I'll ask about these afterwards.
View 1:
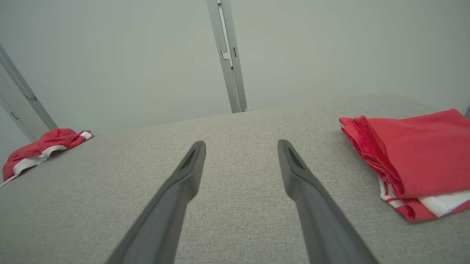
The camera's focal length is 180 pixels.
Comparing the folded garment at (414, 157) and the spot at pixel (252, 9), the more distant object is the spot at pixel (252, 9).
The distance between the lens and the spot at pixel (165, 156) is 355 mm.
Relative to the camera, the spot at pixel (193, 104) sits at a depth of 792 mm.
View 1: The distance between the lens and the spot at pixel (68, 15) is 626 mm.
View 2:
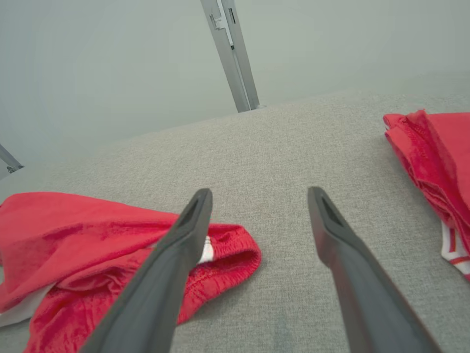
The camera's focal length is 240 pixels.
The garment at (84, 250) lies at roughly 203 mm from the camera.
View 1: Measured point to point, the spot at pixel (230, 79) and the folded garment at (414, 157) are 614 mm apart.
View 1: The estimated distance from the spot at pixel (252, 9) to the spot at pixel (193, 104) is 421 mm.
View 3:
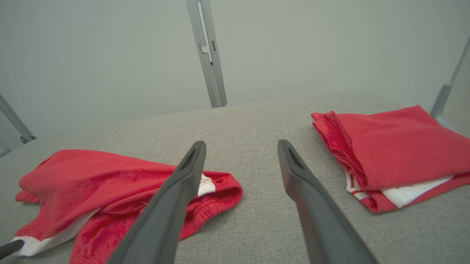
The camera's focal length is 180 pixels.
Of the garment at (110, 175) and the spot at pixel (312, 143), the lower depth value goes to the garment at (110, 175).
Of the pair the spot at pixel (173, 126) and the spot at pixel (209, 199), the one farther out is the spot at pixel (173, 126).
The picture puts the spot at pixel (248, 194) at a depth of 231 mm.
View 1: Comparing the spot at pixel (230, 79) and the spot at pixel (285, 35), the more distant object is the spot at pixel (230, 79).
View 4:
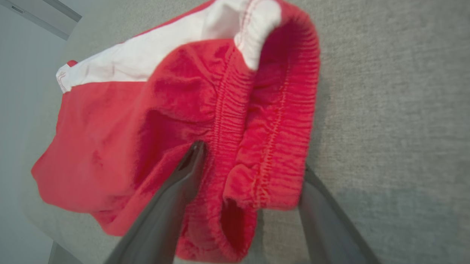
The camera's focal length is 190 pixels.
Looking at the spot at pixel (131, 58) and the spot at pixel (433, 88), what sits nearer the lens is the spot at pixel (433, 88).
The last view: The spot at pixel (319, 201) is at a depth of 70 mm.
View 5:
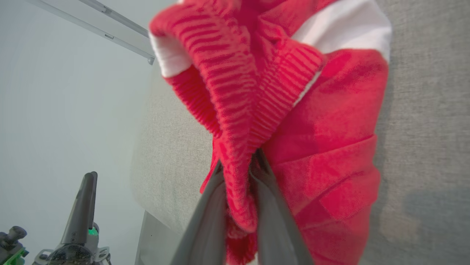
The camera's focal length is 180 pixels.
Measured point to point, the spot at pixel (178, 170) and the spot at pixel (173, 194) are 39 mm apart.
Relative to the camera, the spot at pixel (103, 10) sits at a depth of 757 mm.
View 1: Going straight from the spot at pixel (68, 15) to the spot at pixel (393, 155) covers 1006 mm.
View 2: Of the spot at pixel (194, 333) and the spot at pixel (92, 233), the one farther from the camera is the spot at pixel (92, 233).
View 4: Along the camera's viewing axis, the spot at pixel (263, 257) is 94 mm out.
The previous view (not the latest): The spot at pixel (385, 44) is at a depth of 83 mm.
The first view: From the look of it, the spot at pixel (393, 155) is 205 mm from the camera.
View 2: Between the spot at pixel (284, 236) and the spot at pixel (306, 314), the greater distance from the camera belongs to the spot at pixel (284, 236).
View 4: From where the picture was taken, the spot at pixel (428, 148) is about 66 mm away.
